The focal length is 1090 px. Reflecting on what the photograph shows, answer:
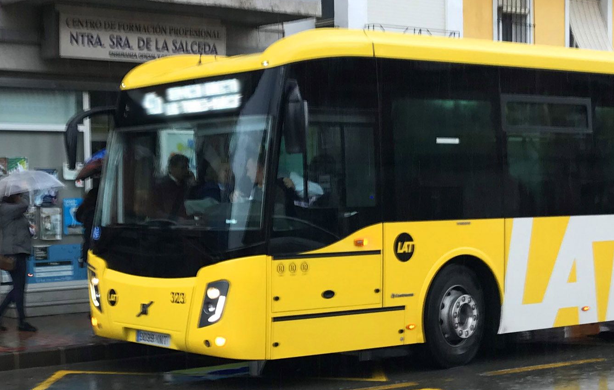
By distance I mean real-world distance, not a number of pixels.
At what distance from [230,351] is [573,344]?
4.96 meters

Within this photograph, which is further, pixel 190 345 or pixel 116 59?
pixel 116 59

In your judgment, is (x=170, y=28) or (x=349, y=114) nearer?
(x=349, y=114)

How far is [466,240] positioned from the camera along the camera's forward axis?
10.4 m

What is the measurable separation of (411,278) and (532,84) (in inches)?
99.3

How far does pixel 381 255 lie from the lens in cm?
971

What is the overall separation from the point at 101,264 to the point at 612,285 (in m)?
5.38

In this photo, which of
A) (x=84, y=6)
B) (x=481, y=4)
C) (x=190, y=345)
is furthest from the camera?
(x=481, y=4)

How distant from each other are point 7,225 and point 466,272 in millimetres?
5610

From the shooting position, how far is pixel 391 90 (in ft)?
32.5

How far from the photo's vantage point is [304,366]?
10976 millimetres

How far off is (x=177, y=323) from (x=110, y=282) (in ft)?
3.55

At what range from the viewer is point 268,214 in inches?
358

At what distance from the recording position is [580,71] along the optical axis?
37.2ft

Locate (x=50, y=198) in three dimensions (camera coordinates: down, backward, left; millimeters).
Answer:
(51, -15387, 3607)

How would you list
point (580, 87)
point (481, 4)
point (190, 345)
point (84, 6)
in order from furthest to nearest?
point (481, 4)
point (84, 6)
point (580, 87)
point (190, 345)

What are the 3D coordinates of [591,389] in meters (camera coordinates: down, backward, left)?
(1.64, -9.16, -2.40)

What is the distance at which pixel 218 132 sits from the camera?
31.3ft

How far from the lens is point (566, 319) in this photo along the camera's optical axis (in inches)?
443

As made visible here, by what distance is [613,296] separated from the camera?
11.6 m

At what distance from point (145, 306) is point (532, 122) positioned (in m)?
4.29

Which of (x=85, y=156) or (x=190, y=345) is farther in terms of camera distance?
(x=85, y=156)

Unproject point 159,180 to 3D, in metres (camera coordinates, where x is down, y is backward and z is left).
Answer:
(-0.14, -9.96, 1.35)
